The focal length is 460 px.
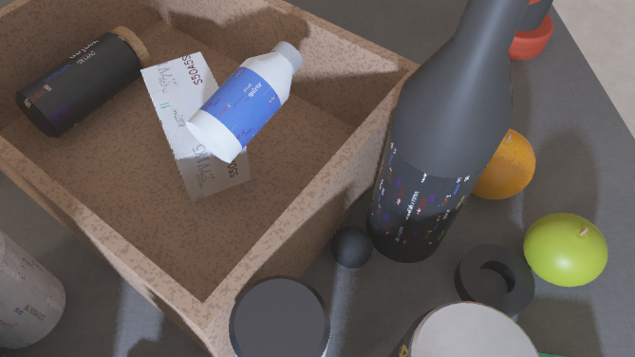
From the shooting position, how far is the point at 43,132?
1.664 feet

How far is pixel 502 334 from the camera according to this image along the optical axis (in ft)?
0.949

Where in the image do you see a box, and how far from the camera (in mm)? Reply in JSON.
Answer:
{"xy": [175, 107], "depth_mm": 444}

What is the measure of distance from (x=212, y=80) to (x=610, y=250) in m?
0.433

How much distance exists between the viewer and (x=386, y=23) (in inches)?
25.61

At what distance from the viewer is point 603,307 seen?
17.20 inches

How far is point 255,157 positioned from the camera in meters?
0.510

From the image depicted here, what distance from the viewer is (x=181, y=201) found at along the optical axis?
0.475 metres

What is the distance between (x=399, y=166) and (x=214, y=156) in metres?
0.182

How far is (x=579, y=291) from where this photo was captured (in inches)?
17.47

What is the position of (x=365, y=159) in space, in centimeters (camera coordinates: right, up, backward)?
(4.3, 1.7, -41.5)

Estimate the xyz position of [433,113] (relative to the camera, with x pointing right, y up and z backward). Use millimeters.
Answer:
(72, 41, -292)

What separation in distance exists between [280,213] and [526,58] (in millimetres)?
391

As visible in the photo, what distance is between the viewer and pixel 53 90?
47.4 centimetres
